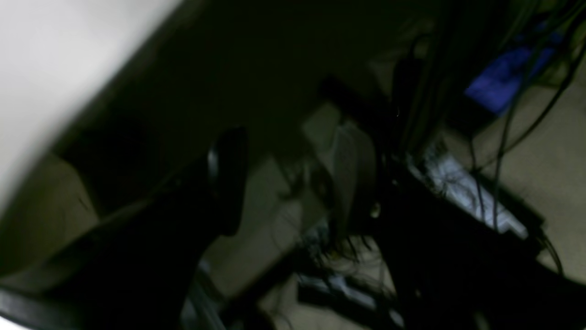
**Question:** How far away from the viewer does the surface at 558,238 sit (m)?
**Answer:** The depth of the surface at 558,238 is 0.537 metres.

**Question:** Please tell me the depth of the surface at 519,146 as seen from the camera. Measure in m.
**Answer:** The distance from the camera to the surface at 519,146 is 0.582 metres.

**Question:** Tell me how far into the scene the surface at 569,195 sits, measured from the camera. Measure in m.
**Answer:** Looking through the camera, the surface at 569,195 is about 0.542 metres away.

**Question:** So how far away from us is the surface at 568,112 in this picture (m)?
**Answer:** The camera is separated from the surface at 568,112 by 0.560 metres.

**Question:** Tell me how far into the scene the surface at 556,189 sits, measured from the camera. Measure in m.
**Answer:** The camera is separated from the surface at 556,189 by 0.550 metres.

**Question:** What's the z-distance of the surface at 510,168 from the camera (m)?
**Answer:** From the lens, the surface at 510,168 is about 0.581 metres away.

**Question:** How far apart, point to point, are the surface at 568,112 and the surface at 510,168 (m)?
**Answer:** From the surface at 568,112 to the surface at 510,168 it is 0.178 metres.

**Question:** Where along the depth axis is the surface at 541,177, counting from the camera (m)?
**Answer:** The camera sees the surface at 541,177 at a depth of 0.561 metres.

